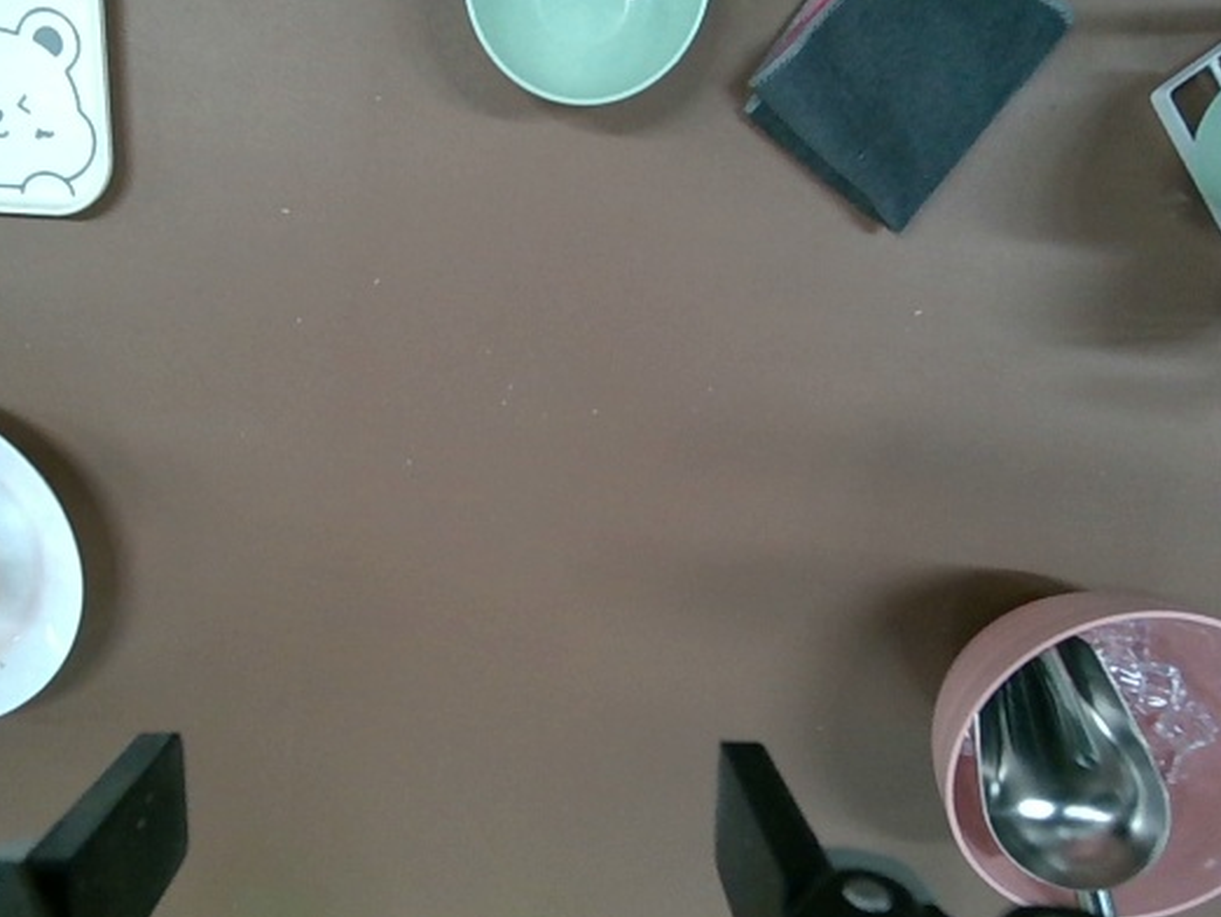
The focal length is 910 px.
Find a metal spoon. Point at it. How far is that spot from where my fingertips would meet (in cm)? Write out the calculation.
Where the fingertips would meet: at (458, 761), depth ≈ 16.4 cm
Metal spoon: at (1070, 780), depth ≈ 51.8 cm
Forward = object depth - fingertip depth = 51.8 - 16.4 = 35.4 cm
Right of the fingertips ≈ 32.9 cm
Down from the fingertips ≈ 14.1 cm
Straight-line distance = sqrt(forward^2 + right^2 + down^2) = sqrt(35.4^2 + 32.9^2 + 14.1^2) = 50.3 cm
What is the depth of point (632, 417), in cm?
55.0
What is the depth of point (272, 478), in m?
0.568
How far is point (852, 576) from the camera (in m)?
0.571
